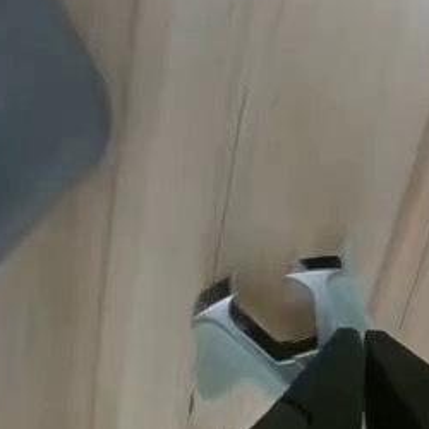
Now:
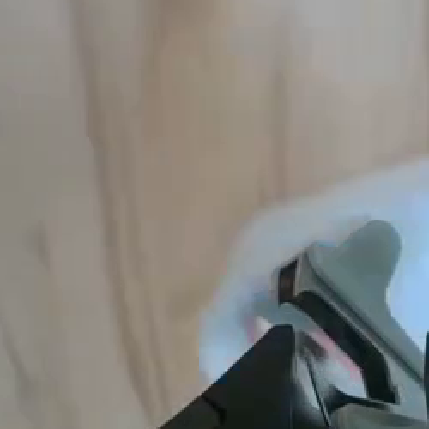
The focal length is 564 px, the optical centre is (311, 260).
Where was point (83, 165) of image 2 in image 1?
[397, 203]
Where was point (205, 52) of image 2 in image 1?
out of view
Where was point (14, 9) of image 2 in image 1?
out of view
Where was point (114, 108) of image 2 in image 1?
out of view
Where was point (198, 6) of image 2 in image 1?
out of view
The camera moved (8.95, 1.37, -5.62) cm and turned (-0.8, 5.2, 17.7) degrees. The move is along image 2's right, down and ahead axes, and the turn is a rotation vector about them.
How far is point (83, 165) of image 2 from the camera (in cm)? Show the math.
Match in image 1: (397, 203)
Lens distortion: small
Without the rotation = (397, 203) rotated by (0.8, -5.2, -17.7) degrees = (324, 180)
Disparity in x = 324 - 83 = 241 px
Pixels from centre = 324 - 311 = 13 px
Depth = (focal length * move right - pixels from centre * move ahead) / disparity = (564 * 8.95 - 13 * (-5.62)) / 241 = (5047.8 - (-73.06)) / 241 = 5120.86 / 241 = 21.2 cm
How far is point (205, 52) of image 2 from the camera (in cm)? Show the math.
Match in image 1: out of view, so can't triangulate
Estimated depth ~ 20.6 cm
